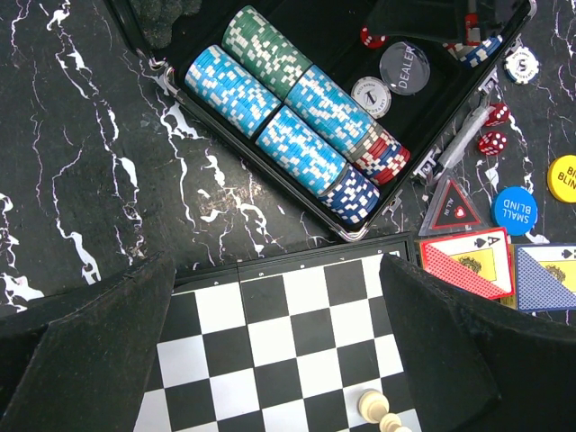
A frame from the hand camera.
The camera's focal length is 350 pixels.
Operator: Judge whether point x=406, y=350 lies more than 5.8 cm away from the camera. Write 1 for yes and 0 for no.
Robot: 1
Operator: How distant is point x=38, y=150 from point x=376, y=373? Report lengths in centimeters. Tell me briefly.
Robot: distance from point x=376, y=373 to point x=38, y=150 is roughly 34.1 cm
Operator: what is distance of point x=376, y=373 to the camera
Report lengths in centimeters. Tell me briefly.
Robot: The depth of point x=376, y=373 is 30.6 cm.
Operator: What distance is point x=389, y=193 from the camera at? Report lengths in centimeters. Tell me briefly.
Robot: The camera sees point x=389, y=193 at a depth of 29.8 cm.
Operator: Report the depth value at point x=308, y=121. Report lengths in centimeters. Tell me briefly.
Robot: Looking through the camera, point x=308, y=121 is about 29.1 cm away.
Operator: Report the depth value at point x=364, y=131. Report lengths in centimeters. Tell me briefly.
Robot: Along the camera's viewing axis, point x=364, y=131 is 28.3 cm out.
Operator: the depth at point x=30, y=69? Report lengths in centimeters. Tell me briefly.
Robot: The camera depth at point x=30, y=69 is 28.5 cm.
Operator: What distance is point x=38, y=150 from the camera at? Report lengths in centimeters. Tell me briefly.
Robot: Judging by eye, point x=38, y=150 is 28.4 cm from the camera.
